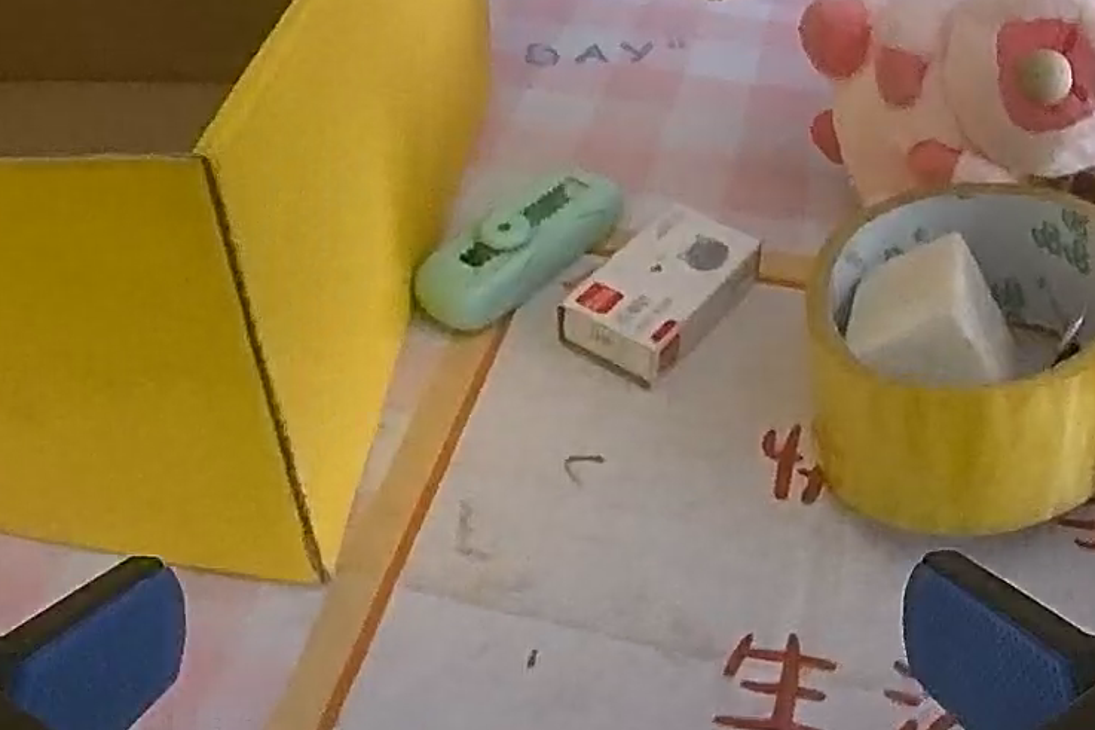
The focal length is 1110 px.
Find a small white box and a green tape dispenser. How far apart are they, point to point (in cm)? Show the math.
Small white box: at (663, 295), depth ≈ 29.8 cm
Green tape dispenser: at (514, 252), depth ≈ 31.1 cm
Offset in the image plane ≈ 4.2 cm
Depth offset = 31.1 - 29.8 = 1.3 cm
Total distance = √(offset in the image plane² + depth offset²) = √(4.2² + 1.3²) = 4.4 cm
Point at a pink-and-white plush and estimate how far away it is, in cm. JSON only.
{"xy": [994, 82], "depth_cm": 26.8}
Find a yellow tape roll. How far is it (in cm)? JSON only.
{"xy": [975, 431], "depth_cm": 22.5}
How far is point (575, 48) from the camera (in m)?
0.427
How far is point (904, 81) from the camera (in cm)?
29.0
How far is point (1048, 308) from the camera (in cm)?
27.0
